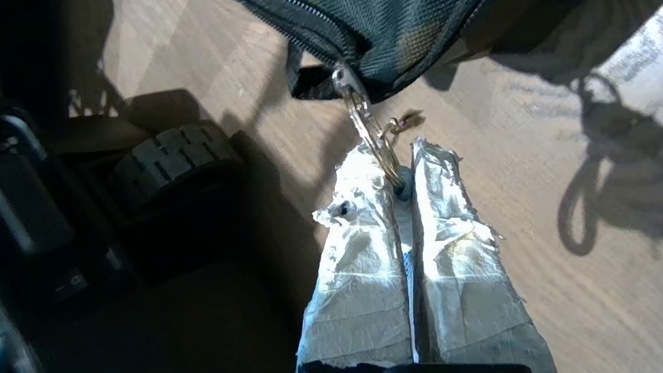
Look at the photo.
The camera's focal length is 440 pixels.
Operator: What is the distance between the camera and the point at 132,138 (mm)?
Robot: 541 mm.
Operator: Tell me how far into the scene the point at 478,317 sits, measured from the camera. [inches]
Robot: 2.9 in.
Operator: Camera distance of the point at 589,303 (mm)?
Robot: 299 mm.
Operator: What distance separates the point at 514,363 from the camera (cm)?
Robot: 6.5 cm.
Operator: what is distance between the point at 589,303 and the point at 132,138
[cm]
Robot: 50.5 cm.
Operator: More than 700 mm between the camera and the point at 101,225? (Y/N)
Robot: N.
